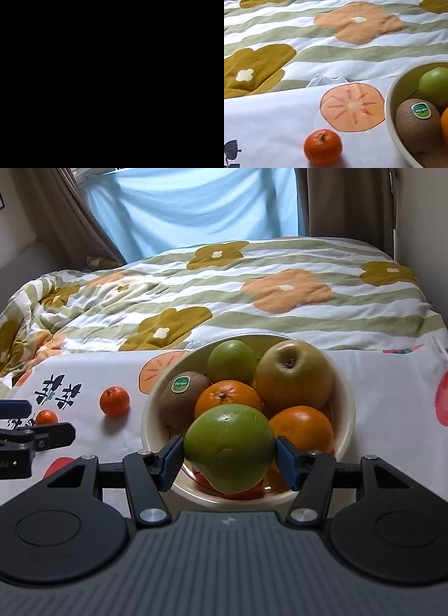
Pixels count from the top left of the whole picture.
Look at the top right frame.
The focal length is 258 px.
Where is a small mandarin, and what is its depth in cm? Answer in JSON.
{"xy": [323, 147], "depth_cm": 25.1}
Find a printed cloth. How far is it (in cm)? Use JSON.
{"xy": [258, 128], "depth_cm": 30.0}
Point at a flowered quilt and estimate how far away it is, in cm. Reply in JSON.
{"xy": [272, 35], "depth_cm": 75.2}
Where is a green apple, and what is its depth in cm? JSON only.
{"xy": [439, 86], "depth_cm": 27.1}
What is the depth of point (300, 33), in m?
0.756
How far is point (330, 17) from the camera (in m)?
0.821
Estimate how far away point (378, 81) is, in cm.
34.9
